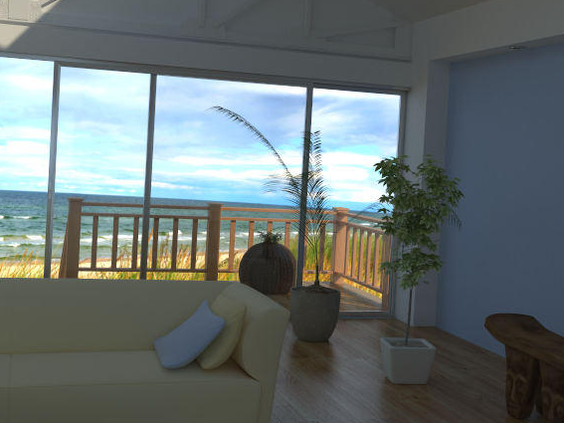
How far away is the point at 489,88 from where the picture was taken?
6594 mm

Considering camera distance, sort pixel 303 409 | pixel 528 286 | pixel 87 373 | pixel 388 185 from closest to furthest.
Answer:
pixel 87 373, pixel 303 409, pixel 388 185, pixel 528 286

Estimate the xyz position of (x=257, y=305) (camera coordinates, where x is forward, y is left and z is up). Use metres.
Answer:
(4.21, 0.12, -0.44)

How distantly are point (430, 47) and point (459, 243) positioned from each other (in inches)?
63.8

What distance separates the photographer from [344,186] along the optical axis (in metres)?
7.50

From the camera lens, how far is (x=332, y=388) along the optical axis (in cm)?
522

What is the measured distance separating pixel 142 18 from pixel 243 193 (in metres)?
1.59

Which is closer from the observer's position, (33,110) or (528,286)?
(528,286)

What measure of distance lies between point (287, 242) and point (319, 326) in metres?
1.09

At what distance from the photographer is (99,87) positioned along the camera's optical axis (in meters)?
6.82

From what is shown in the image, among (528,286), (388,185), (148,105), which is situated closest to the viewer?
(388,185)

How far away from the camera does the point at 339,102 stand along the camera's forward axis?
7.43 metres

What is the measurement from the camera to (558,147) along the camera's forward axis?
571 cm

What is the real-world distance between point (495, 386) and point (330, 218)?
8.07ft

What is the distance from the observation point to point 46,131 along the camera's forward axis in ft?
43.0

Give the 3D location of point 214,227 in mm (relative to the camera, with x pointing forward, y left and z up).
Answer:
(7154, 543, -127)

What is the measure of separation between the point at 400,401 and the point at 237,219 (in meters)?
2.63

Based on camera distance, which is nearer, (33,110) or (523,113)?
(523,113)

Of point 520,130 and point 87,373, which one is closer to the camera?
point 87,373

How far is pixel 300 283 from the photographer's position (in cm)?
737

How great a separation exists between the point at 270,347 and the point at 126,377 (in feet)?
2.14

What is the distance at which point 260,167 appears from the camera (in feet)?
23.7

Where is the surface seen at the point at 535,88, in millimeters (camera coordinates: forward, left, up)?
(5993, -1751, 851)
